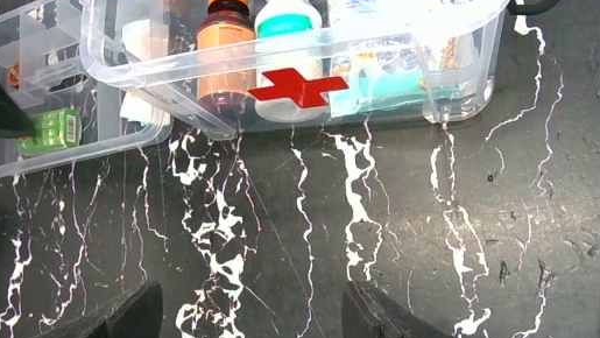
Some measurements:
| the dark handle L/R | right |
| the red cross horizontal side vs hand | right |
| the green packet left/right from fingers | left by 0.172 meters |
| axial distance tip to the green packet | 0.239 meters |
